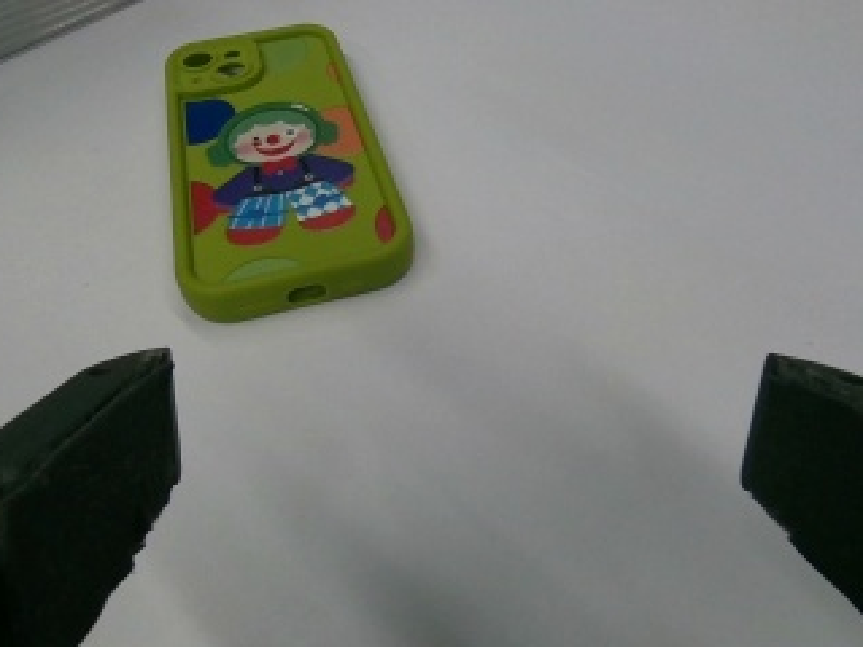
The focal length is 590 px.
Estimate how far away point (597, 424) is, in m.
0.16
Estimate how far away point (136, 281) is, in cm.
19.5
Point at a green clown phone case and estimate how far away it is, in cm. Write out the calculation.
Position in the image: (289, 211)
Endpoints: (170, 191), (379, 149)
Span in the image = √((379 - 170)² + (191 - 149)²) = 213 px
Physical span ≈ 7.5 cm
Distance = focal length × physical span / span in the image = 590 × 7.5 / 213 = 20.8 cm
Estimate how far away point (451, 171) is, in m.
0.22
